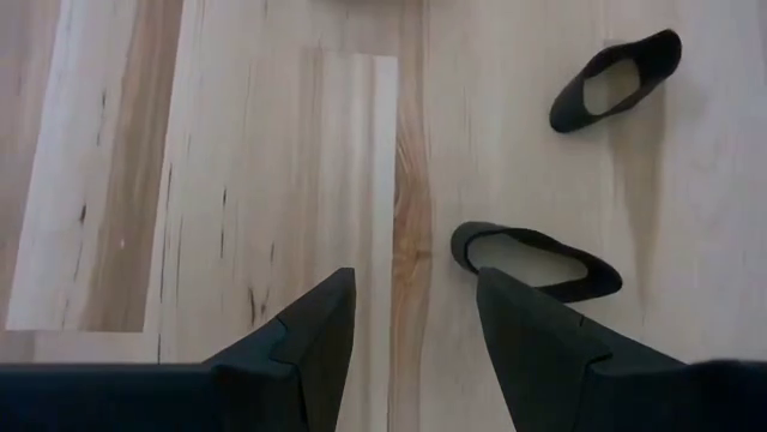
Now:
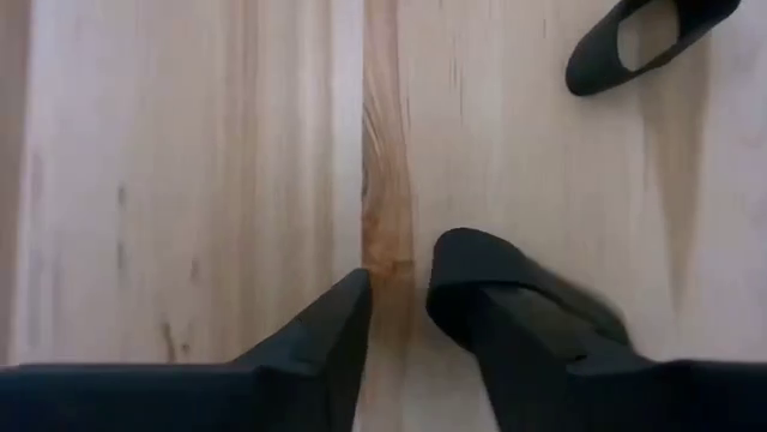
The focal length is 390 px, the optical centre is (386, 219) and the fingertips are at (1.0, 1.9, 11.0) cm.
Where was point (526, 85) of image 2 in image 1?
[519, 126]
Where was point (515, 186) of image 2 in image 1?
[511, 198]
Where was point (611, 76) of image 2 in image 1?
[583, 119]
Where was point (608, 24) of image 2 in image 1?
[577, 82]
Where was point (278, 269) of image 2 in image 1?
[332, 253]
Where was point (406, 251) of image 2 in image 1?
[426, 243]
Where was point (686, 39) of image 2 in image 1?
[640, 92]
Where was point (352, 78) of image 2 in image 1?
[389, 118]
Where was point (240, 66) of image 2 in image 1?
[309, 110]
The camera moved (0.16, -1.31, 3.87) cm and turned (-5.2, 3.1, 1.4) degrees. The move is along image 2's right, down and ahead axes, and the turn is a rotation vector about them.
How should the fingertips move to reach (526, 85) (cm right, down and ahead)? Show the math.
Match in image 1: (519, 126)
Lens distortion: small
With the camera's turn undone = (519, 126) rotated by (5.2, -3.1, -1.4) degrees = (496, 87)
Parallax in x = 496 - 526 = -30 px
Pixels from centre = 496 - 386 = 110 px
Depth = (focal length * move right - pixels from centre * move ahead) / parallax = (390 * 0.16 - 110 * 3.87) / (-30) = (62.4 - 425.7) / (-30) = -363.3 / (-30) = 12.1 cm
Right of the camera = (x - centre x) * depth / focal length = (526 - 386) * 12.1 / 390 = 4.3 cm
Down from the camera = (y - centre y) * depth / focal length = (85 - 219) * 12.1 / 390 = -4.2 cm
Offset = (right, down, depth) - fingertips = (4.3, -4.2, 12.1) - (1.0, 1.9, 11.0) = (3.3, -6.1, 1.1) cm
Would the fingertips close on that exact spot? no
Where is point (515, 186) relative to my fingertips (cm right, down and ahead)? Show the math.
Match in image 1: (511, 198)
Lens distortion: small
With the camera's turn undone = (511, 198) rotated by (5.2, -3.1, -1.4) degrees = (488, 160)
Parallax in x = 488 - 515 = -27 px
Pixels from centre = 488 - 386 = 102 px
Depth = (focal length * move right - pixels from centre * move ahead) / parallax = (390 * 0.16 - 102 * 3.87) / (-27) = (62.4 - 394.74) / (-27) = -332.34 / (-27) = 12.3 cm
Right of the camera = (x - centre x) * depth / focal length = (515 - 386) * 12.3 / 390 = 4.1 cm
Down from the camera = (y - centre y) * depth / focal length = (186 - 219) * 12.3 / 390 = -1.0 cm
Offset = (right, down, depth) - fingertips = (4.1, -1.0, 12.3) - (1.0, 1.9, 11.0) = (3.1, -2.9, 1.3) cm
Would the fingertips close on that exact spot? no
